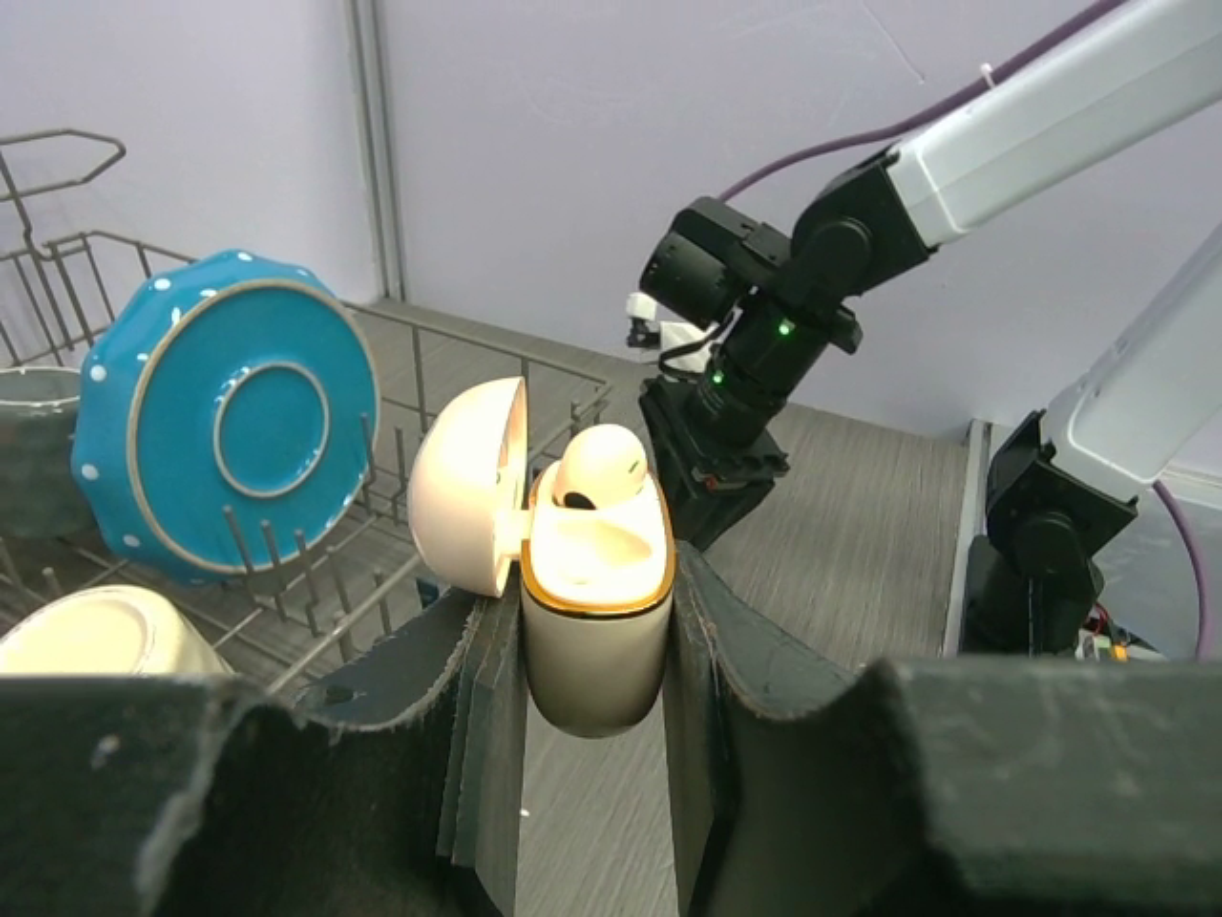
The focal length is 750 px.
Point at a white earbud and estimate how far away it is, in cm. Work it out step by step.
Position in the image: (604, 467)
Edge pixels: (560, 467), (646, 467)
Size in the image = 646 - 560 = 86 px
True size ~ 1.5 cm
Distance from the camera = focal length * true size / size in the image = 750 * 1.5 / 86 = 13.1 cm
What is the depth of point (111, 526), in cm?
37.1
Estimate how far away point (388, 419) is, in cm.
70.1
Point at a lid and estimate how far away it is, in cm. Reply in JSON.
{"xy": [468, 472], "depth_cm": 9.8}
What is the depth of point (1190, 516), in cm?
63.8
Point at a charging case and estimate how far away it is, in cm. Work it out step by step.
Position in the image: (596, 577)
Edge pixels: (448, 403), (662, 677)
Size in the image = sqrt((662 - 448)**2 + (677 - 403)**2) = 348 px
True size ~ 5.1 cm
Distance from the camera = focal length * true size / size in the image = 750 * 5.1 / 348 = 11.0 cm
